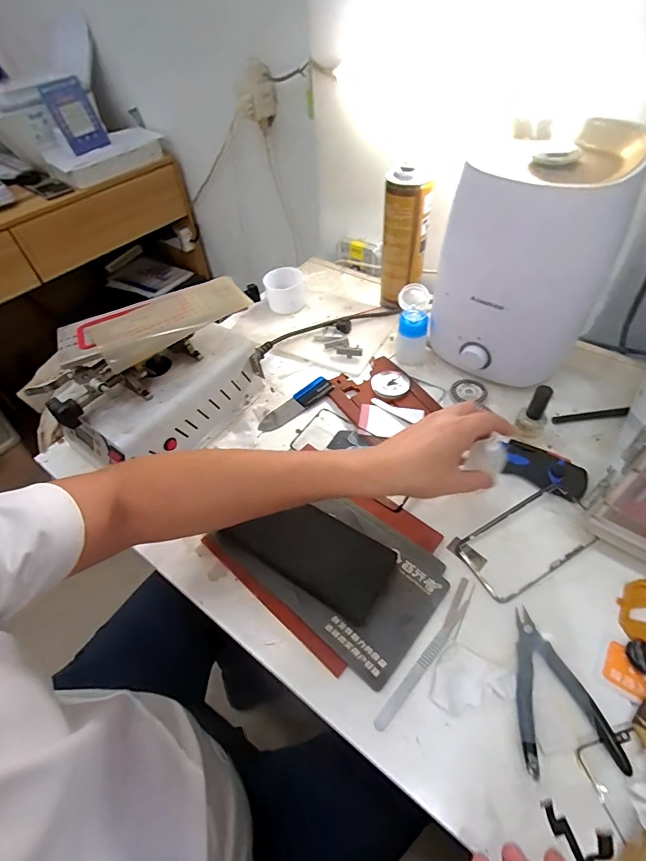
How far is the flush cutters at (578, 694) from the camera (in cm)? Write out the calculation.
Opposite edges: (525, 609), (618, 768)
Physical size across the view ~ 15.1 cm
Size in pixels = sqrt((618 - 525)**2 + (768 - 609)**2) = 184 px
Focal length ~ 420 px
Depth = focal length * physical size / size in pixels = 420 * 15.1 / 184 = 34.5 cm
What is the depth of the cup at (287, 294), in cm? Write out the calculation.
Opposite edges: (284, 267), (284, 315)
Physical size across the view ~ 8.2 cm
Size in pixels = 315 - 267 = 48 px
Depth = focal length * physical size / size in pixels = 420 * 8.2 / 48 = 71.7 cm
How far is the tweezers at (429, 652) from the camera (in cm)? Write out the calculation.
Opposite edges: (472, 585), (382, 731)
Physical size across the view ~ 15.3 cm
Size in pixels = sqrt((472 - 382)**2 + (731 - 585)**2) = 172 px
Depth = focal length * physical size / size in pixels = 420 * 15.3 / 172 = 37.4 cm
